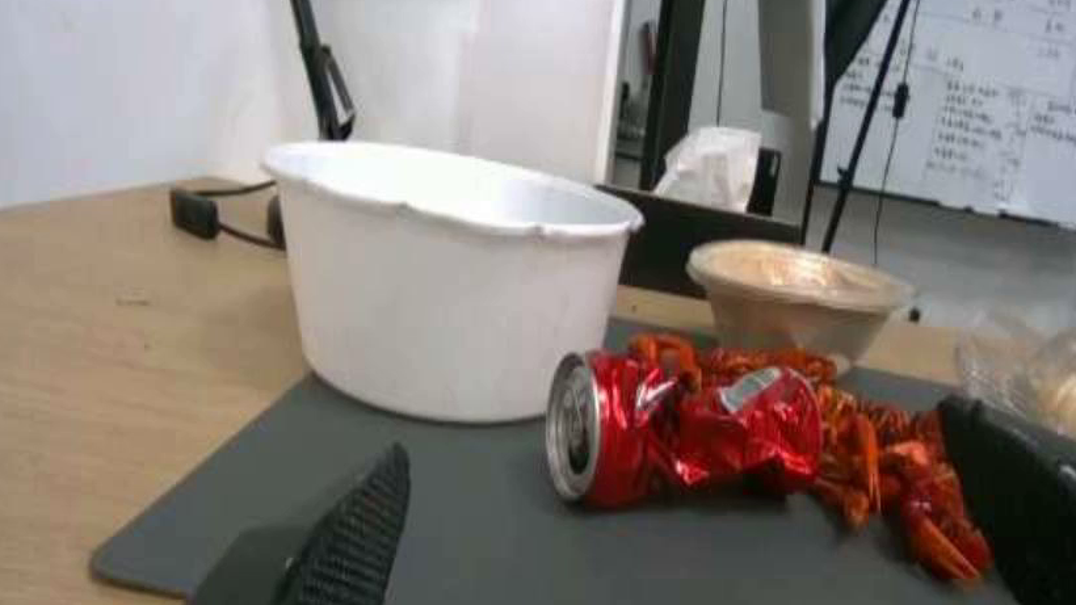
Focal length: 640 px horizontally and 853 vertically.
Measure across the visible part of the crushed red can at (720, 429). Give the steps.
Actual size ≈ 13.4 cm
Edge pixels: (546, 429), (820, 429)
Apparent size = 820 − 546 = 274 px
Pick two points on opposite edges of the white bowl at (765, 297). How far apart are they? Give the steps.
Actual size ≈ 14.4 cm
Edge pixels: (698, 283), (884, 322)
Apparent size = √((884 − 698)² + (322 − 283)²) = 190 px
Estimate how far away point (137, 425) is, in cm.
29.4
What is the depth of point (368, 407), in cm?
34.2
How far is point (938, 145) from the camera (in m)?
2.435
